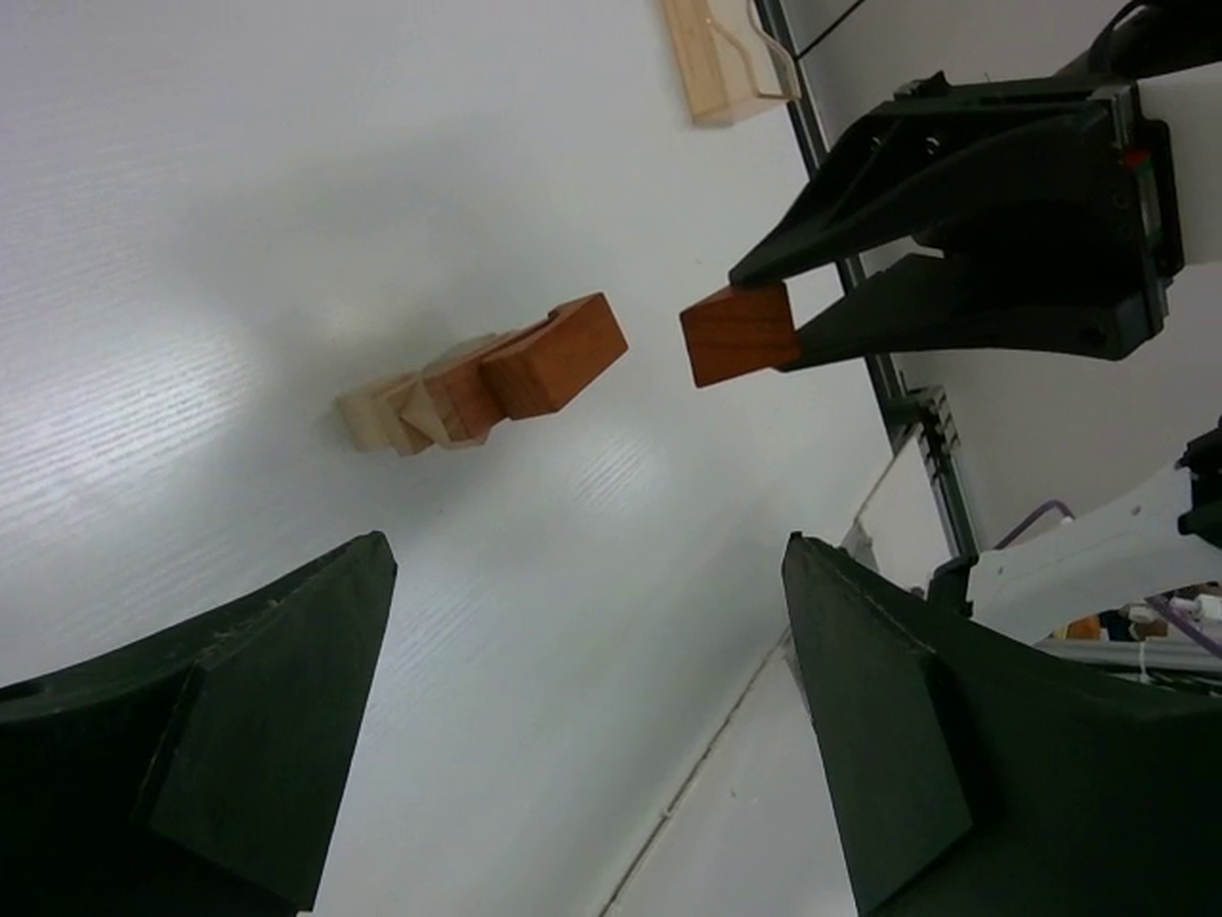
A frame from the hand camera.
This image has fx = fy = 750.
Q1. For a two-finger grasp, how wide is the reddish-brown rectangular block located at x=739, y=333?
A1. 4.2 centimetres

Q2. What's the camera depth reading for the reddish-brown rectangular block located at x=739, y=333?
A2. 27.5 centimetres

